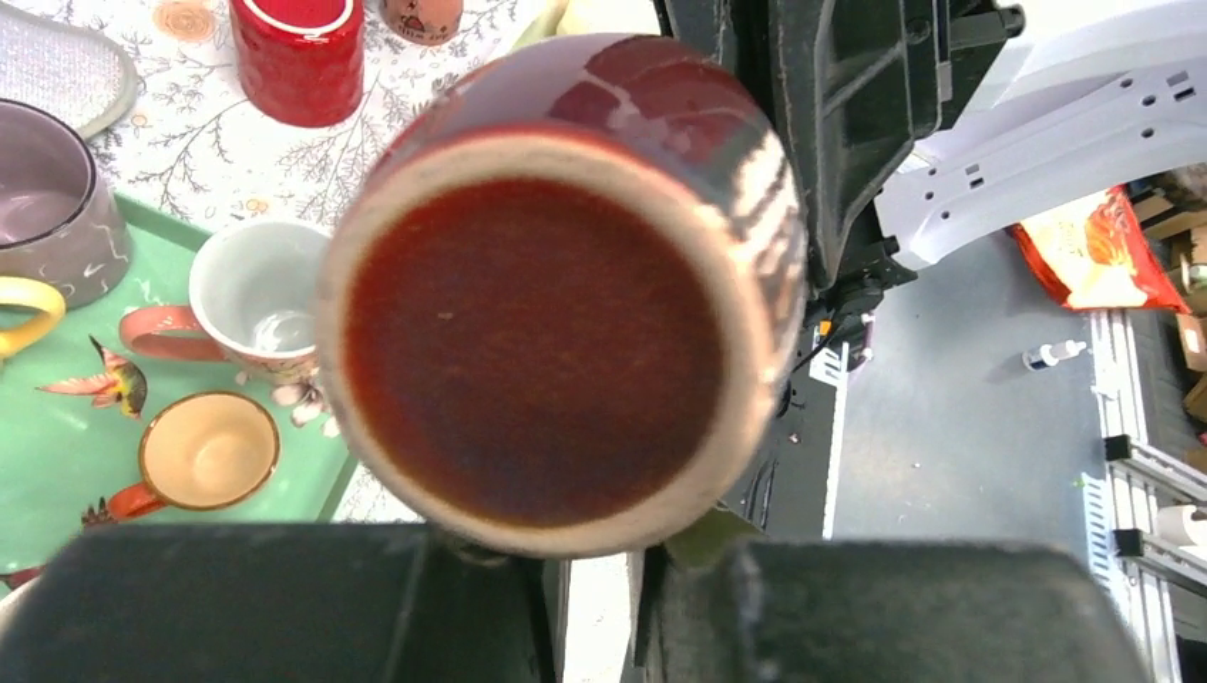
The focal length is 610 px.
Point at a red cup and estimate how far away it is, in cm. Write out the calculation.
Location: (299, 57)
Edge pixels: (238, 64), (363, 64)
Span in pixels = 363 − 238 = 125 px
True span ≈ 8.4 cm
Distance from the camera = focal length × true span ÷ span in pixels = 610 × 8.4 ÷ 125 = 41.0 cm
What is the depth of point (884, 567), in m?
0.03
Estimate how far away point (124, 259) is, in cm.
37.6
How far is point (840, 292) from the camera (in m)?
0.47
